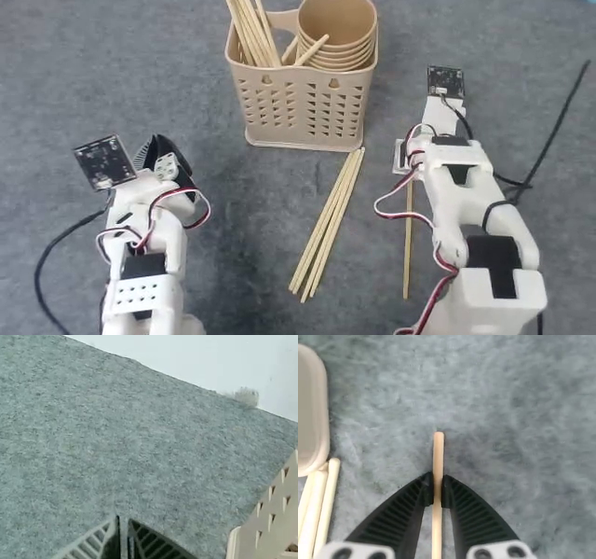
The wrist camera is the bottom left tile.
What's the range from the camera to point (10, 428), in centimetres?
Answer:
Around 29.0 centimetres
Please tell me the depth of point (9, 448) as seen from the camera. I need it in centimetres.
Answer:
Around 27.4 centimetres
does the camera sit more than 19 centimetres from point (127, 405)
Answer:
Yes
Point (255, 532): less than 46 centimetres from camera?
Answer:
Yes
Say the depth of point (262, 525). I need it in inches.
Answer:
Around 8.2 inches
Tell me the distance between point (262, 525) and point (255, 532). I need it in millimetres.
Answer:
Around 12 millimetres
